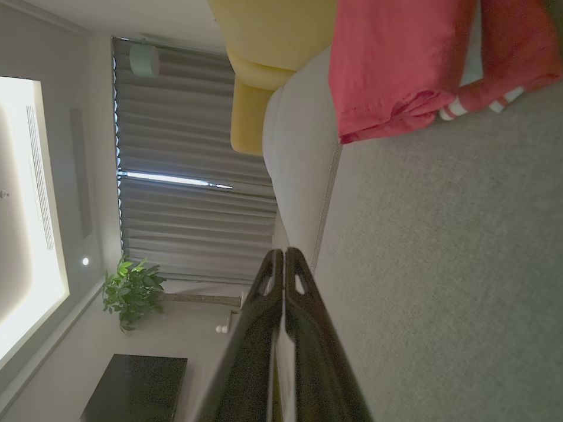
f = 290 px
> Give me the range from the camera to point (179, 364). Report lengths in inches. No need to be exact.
around 108 in
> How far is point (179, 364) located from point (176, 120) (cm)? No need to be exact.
around 271 cm
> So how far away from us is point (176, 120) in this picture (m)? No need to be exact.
around 3.53 m
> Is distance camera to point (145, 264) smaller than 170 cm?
nope
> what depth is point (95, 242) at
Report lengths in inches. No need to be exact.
around 151 in
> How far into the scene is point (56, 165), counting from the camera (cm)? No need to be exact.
around 294 cm
